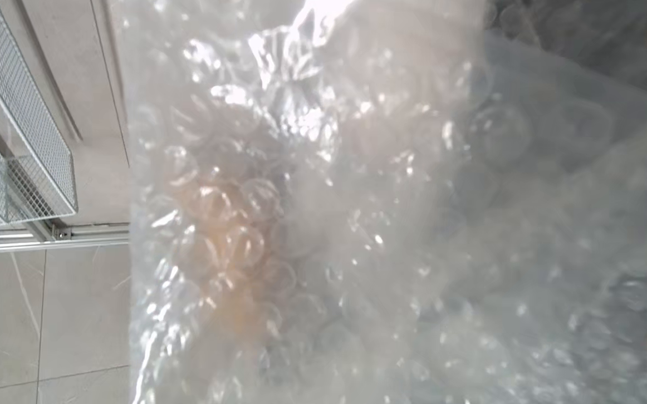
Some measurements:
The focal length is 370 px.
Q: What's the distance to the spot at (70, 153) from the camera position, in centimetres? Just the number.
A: 59
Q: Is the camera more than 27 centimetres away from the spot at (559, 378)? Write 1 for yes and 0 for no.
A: 0
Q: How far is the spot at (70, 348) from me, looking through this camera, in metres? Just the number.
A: 0.78
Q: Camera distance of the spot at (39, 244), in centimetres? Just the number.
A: 83
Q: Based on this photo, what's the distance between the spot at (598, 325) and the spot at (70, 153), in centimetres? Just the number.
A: 68
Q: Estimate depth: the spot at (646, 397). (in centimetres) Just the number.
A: 13
